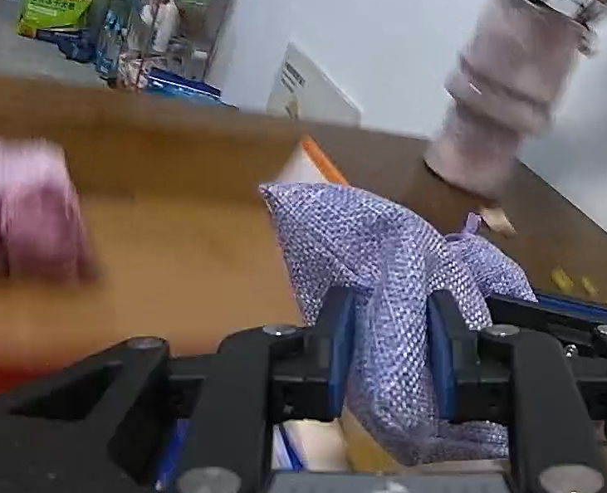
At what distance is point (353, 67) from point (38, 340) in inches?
46.74

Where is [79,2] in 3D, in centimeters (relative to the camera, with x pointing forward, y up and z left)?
(249.9, 104.4, 103.7)

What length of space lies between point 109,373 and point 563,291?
58.3 cm

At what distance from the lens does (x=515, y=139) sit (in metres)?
0.70

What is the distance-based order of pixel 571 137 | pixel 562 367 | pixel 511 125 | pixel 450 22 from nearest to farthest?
pixel 562 367 < pixel 511 125 < pixel 571 137 < pixel 450 22

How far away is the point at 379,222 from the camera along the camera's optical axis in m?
0.17

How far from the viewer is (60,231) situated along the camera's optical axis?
1.117 ft

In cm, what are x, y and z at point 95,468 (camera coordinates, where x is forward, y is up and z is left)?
(6.6, -2.6, 2.4)

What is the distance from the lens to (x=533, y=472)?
0.06m

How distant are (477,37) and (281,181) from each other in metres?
0.32

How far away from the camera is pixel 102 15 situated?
248.4cm

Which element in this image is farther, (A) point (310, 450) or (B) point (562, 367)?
(A) point (310, 450)

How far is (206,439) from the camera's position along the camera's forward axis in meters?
0.07

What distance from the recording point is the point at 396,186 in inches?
26.83

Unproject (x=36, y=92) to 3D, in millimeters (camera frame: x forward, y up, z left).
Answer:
(564, 142, 270)

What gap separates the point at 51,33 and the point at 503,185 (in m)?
2.41

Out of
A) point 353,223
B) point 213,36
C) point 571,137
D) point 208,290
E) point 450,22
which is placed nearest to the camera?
point 353,223

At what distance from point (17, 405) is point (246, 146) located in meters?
0.43

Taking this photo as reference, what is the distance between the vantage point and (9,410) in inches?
3.11

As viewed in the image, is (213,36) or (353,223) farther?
(213,36)

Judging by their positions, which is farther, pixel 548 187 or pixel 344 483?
pixel 548 187

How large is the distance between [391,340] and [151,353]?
0.07m

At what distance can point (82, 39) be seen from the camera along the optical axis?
99.63 inches
